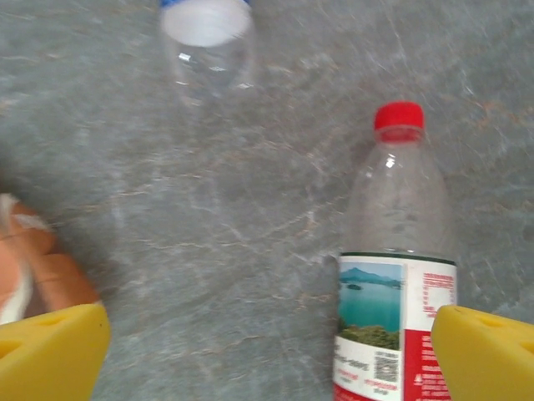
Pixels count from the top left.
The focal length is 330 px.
If I want the fingers aimed exactly at the red-and-white label located at (x=415, y=327), how do I shift them without going forward? The offset is 0.072 meters to the right and 0.056 meters down.
Lateral offset, tool tip to the brown bottle located at (x=25, y=259)? It comes to 0.128 meters to the left.
